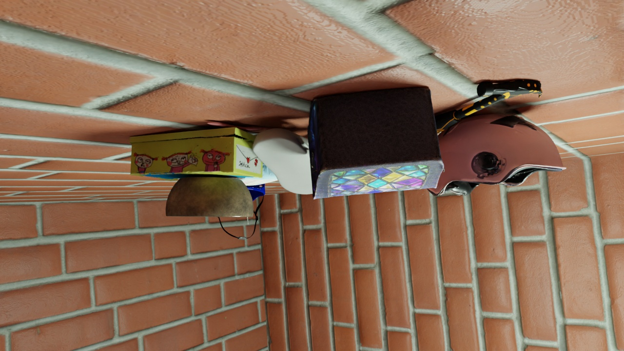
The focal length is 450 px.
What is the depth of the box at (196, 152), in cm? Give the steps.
Opposite edges: (130, 164), (262, 162)
Physical size ≈ 24.4 cm
Size in pixels = √((262 − 130)² + (164 − 162)²) = 132 px
Depth = focal length × physical size / size in pixels = 450 × 24.4 / 132 = 83.2 cm
